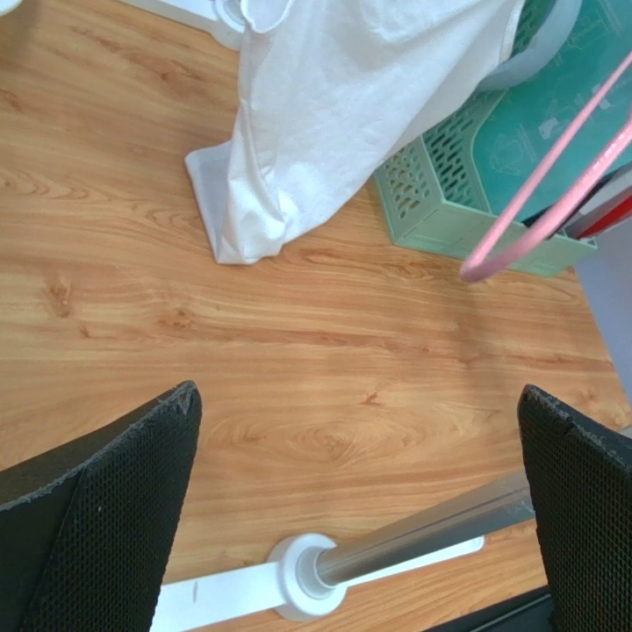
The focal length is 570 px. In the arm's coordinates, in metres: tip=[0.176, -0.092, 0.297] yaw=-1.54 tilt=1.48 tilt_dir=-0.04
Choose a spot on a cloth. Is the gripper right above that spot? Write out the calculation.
Cloth: at (362, 68)
Where the gripper would land: (85, 565)
Gap right in the picture: about 0.077 m
Gap up in the picture: about 0.355 m
Picture right, in the arm's axes = (cos(yaw), sin(yaw)) = (cos(-1.54), sin(-1.54)) = (0.031, -1.000)
Picture up, in the arm's axes = (-sin(yaw), cos(yaw)) = (1.000, 0.031)
Move = gap right * picture right + gap up * picture up = 0.077 * (0.031, -1.000) + 0.355 * (1.000, 0.031) = (0.357, -0.066) m
Target = tip + move = (0.176, -0.092) + (0.357, -0.066) = (0.533, -0.158) m
Distance to move = sqrt(0.357^2 + (-0.066)^2) = 0.363 m
Lined up (within 0.02 m)? 0.363 >= 0.02, so no
